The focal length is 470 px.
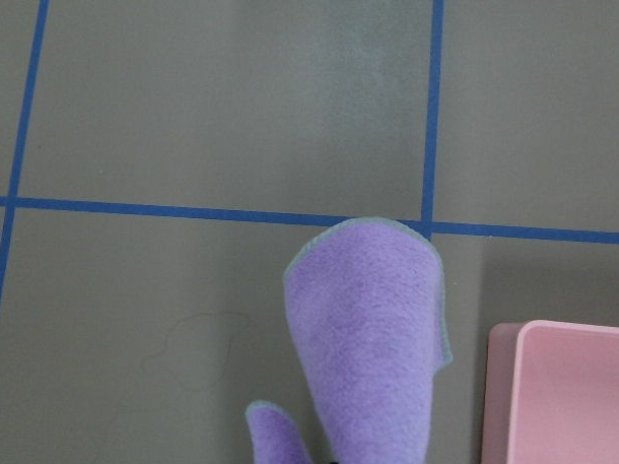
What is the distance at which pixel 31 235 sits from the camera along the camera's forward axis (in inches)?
18.26

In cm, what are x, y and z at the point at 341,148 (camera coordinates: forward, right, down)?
(44.1, 3.0, -7.8)

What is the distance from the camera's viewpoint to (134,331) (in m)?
0.44

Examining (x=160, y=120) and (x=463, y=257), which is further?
(x=160, y=120)

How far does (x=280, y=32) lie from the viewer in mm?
461

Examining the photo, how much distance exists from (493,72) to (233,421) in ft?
1.31

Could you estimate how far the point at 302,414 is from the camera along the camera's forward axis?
1.365 ft

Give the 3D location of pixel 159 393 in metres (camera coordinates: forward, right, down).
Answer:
(0.432, -0.137, 0.148)

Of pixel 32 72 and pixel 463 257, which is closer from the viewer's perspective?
pixel 463 257

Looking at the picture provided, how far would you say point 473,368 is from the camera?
0.41 meters

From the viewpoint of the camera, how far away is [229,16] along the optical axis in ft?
1.54

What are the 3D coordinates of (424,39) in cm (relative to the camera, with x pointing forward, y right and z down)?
(44.5, 10.9, -18.3)

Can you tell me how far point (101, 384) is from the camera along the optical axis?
0.44m

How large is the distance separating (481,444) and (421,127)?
28.4cm

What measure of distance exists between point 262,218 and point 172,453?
0.23m

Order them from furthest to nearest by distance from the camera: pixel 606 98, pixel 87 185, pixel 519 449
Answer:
pixel 87 185 → pixel 606 98 → pixel 519 449

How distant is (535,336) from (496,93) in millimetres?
221

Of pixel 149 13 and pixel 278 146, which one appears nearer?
pixel 278 146

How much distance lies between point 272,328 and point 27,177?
289 millimetres

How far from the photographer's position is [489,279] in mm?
412

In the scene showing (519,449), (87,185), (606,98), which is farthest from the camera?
(87,185)

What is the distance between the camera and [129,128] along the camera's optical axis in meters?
0.47

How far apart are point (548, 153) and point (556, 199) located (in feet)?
0.14
